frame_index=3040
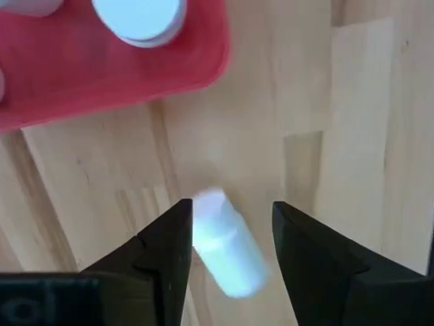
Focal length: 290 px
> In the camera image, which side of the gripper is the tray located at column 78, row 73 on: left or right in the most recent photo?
left
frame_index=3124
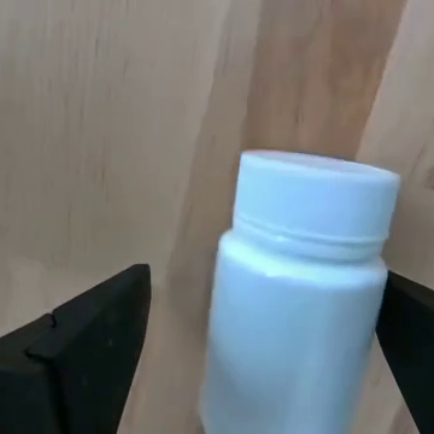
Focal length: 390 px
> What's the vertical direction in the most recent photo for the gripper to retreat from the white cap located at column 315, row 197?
down
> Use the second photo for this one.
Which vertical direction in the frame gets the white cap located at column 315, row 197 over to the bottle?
down
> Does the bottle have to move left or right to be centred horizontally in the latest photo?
left
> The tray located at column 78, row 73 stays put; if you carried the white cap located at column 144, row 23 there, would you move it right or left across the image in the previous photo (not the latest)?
left
